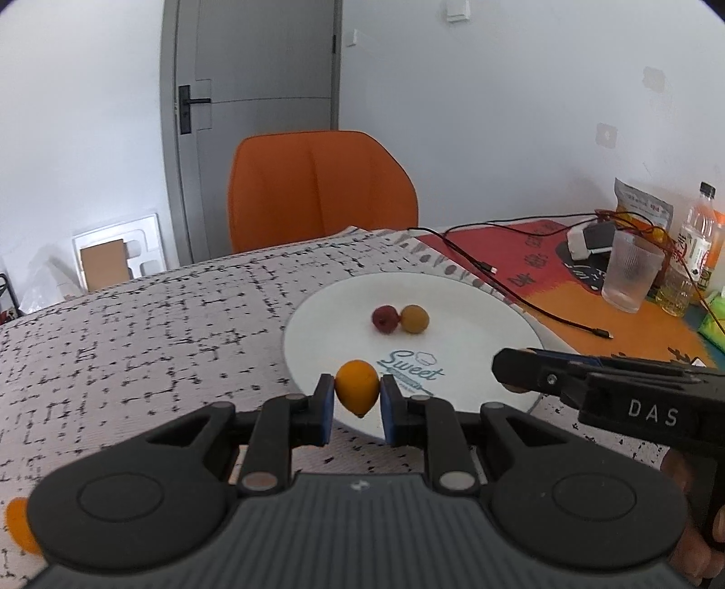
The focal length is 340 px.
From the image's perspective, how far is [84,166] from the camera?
1.04 meters

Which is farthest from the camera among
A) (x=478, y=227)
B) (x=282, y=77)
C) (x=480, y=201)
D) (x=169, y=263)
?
(x=169, y=263)

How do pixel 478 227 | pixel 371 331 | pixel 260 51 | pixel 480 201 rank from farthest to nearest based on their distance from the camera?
pixel 260 51 → pixel 480 201 → pixel 478 227 → pixel 371 331

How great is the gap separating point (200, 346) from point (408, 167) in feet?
3.78

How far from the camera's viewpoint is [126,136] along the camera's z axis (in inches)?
43.15

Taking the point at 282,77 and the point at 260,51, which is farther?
the point at 282,77

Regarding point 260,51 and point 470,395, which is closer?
point 470,395

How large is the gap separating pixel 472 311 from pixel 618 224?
0.41m

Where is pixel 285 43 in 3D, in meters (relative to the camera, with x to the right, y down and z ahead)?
(-0.353, -1.236, 1.235)

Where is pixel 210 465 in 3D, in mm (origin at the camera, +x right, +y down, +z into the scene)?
(-35, 38, 67)

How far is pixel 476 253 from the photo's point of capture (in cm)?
50.9

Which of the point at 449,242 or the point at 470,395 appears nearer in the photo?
the point at 470,395

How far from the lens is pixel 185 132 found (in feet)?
4.04

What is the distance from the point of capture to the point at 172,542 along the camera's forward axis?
38 mm

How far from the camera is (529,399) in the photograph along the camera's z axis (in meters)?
0.20

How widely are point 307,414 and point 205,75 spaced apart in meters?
1.62

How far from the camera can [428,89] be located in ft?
3.30

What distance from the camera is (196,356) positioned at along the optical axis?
0.27 m

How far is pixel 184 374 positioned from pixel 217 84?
1492 millimetres

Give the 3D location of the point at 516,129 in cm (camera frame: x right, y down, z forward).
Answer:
(43.5, -47.9, 77.1)

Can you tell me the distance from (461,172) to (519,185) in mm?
236

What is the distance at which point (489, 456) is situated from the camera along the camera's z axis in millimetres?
81

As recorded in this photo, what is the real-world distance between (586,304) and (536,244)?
0.689 ft
